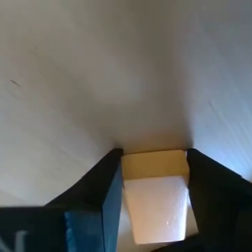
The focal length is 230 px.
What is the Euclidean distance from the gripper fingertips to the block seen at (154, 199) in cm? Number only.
1.7

